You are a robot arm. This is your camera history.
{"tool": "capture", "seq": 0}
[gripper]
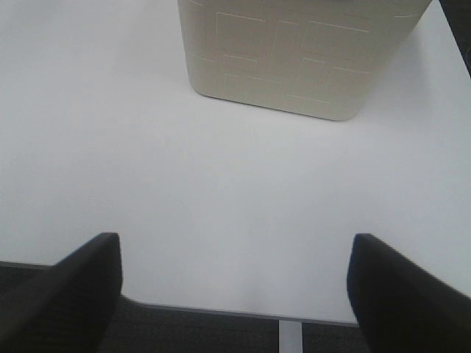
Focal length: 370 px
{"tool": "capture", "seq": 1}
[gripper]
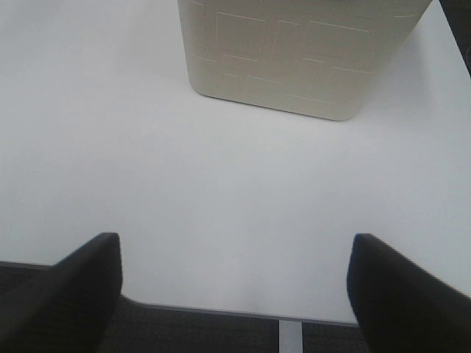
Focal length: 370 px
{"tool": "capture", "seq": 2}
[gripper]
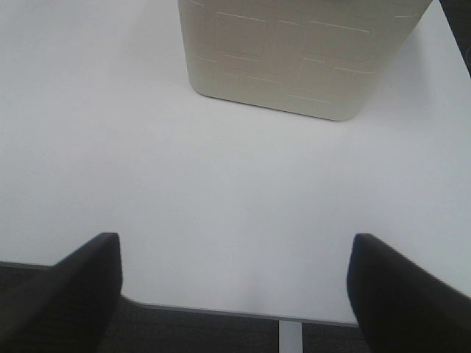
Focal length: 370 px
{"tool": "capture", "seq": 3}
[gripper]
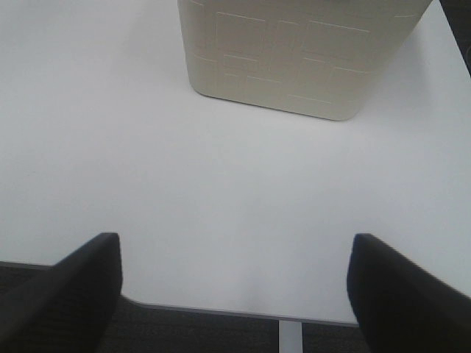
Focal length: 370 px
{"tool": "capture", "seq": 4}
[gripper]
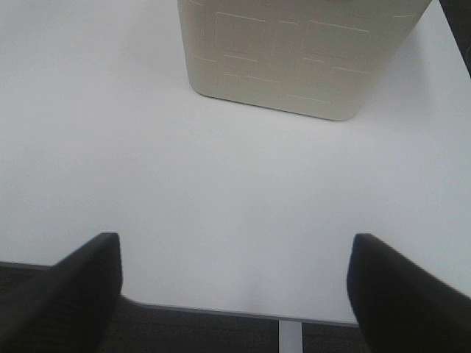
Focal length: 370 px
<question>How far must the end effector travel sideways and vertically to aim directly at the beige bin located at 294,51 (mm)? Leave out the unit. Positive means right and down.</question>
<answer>(+53, -50)</answer>
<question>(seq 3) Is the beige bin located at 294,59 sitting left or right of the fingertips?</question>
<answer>right</answer>
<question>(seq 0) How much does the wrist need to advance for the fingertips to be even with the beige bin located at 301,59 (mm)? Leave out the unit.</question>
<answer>223</answer>
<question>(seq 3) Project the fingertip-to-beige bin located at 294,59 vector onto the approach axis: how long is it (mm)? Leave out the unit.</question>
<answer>225</answer>
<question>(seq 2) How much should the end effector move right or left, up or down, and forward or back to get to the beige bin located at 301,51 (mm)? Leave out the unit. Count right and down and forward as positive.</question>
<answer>(+59, -50, +217)</answer>
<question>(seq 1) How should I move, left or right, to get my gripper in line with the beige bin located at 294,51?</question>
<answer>right</answer>
